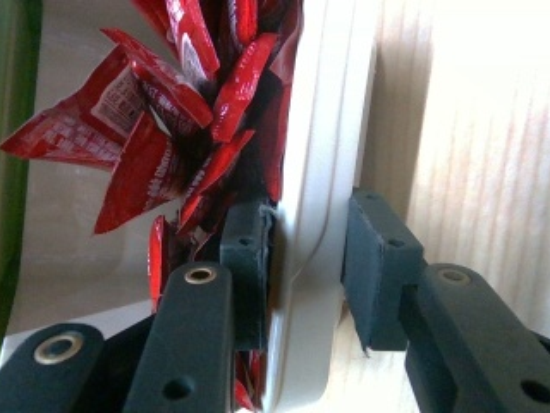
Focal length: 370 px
Operator: camera to the tray at (318, 172) distance pls
(Unit: cm) Tell me briefly.
Robot: About 9.3 cm.
Operator: Where along the depth axis is point (284, 234), counting from the camera (cm)? Tell me briefly.
Robot: I'd say 9.4 cm.
Operator: What's the z-distance of point (421, 81) from the camera (cm)? Tell me briefly.
Robot: Around 13.2 cm.
Operator: Of point (222, 152) and point (382, 179), which has the smaller depth? Tell me briefly.
Robot: That would be point (222, 152).
